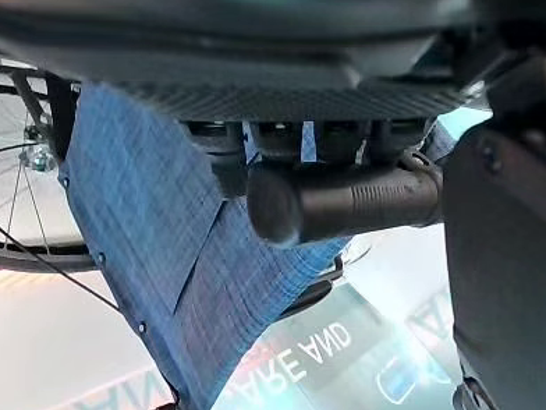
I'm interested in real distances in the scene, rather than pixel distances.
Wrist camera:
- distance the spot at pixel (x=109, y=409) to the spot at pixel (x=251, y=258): 0.896 m.
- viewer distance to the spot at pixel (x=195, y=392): 0.447 m.
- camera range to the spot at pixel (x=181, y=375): 0.472 m.
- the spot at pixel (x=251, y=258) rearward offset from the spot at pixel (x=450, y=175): 0.287 m.
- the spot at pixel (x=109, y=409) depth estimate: 1.036 m.
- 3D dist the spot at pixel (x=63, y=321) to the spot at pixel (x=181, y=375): 0.824 m.
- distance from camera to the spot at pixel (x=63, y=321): 1.158 m.
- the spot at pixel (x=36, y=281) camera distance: 1.211 m.
